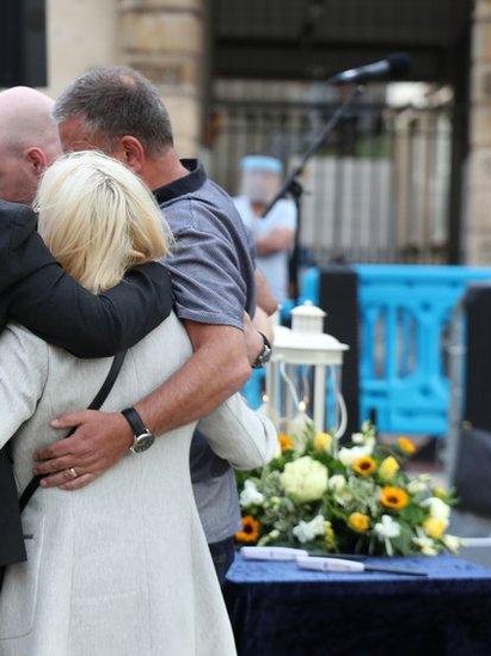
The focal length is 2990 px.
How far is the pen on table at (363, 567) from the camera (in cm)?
834.4
